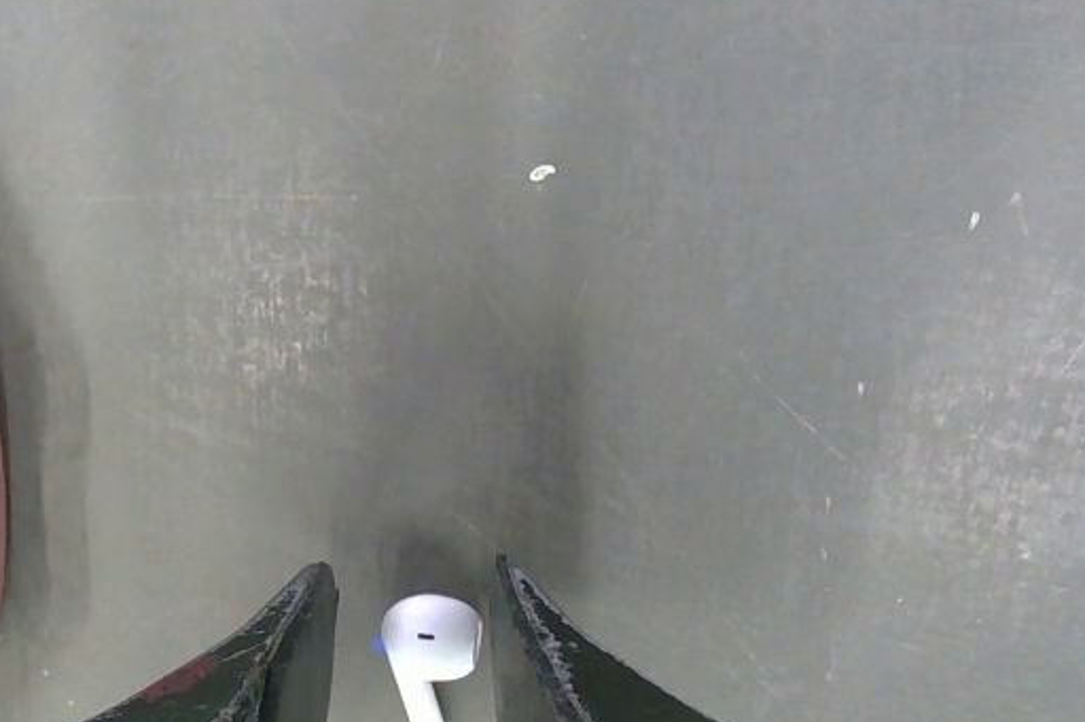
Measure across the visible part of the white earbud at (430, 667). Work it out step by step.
True span: about 1.6 cm
Edges: (397, 679), (477, 652)
Span in the image = sqrt((477 - 397)^2 + (679 - 652)^2) = 84 px
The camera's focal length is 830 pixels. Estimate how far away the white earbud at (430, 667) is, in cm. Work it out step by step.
Depth = focal length * true span / span in the image = 830 * 1.6 / 84 = 15.8 cm
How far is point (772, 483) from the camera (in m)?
0.14
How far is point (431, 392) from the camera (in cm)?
14.7
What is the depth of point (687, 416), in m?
0.14
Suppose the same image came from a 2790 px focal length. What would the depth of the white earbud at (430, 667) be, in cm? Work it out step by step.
Depth = focal length * true span / span in the image = 2790 * 1.6 / 84 = 53.1 cm
